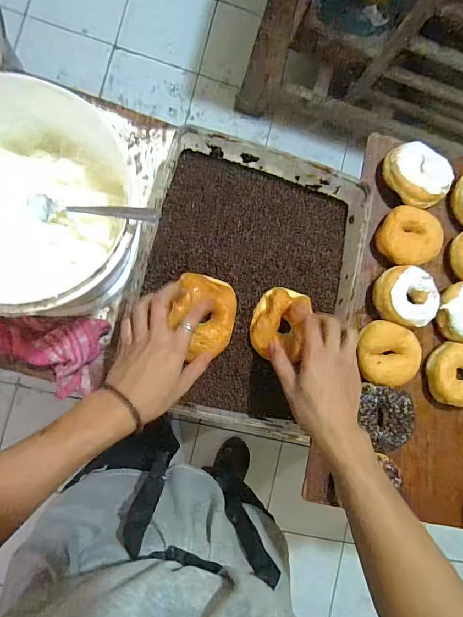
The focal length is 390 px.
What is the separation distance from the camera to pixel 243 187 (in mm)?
555

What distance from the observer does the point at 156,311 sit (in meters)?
0.42

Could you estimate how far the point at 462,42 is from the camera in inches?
49.25

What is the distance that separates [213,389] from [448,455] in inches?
15.16

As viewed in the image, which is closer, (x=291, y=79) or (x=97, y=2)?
(x=291, y=79)

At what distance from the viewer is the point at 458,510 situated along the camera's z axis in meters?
0.59

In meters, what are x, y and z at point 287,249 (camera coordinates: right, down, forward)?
(0.079, -0.083, 0.552)

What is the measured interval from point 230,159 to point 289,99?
3.312ft

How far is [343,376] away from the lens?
431 mm

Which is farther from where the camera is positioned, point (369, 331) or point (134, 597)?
point (369, 331)

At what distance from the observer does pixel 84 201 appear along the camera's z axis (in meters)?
0.43

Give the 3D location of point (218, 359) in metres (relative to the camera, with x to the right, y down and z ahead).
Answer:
(-0.017, 0.069, 0.518)

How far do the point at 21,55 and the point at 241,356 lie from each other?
1419mm

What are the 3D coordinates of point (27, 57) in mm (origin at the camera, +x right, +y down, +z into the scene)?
(-692, -851, 1348)

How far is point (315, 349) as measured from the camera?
43.9 centimetres

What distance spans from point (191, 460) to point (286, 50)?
1.39m

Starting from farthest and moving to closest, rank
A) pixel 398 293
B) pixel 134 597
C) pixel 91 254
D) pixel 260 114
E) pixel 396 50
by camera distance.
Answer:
pixel 260 114
pixel 396 50
pixel 398 293
pixel 91 254
pixel 134 597

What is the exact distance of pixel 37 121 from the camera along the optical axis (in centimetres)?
43.8

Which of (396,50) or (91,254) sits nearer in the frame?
(91,254)

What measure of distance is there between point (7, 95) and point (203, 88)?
127.4 centimetres

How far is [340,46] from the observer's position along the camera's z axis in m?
1.23

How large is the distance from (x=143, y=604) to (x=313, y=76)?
148.3cm

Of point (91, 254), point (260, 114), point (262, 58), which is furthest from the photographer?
point (260, 114)
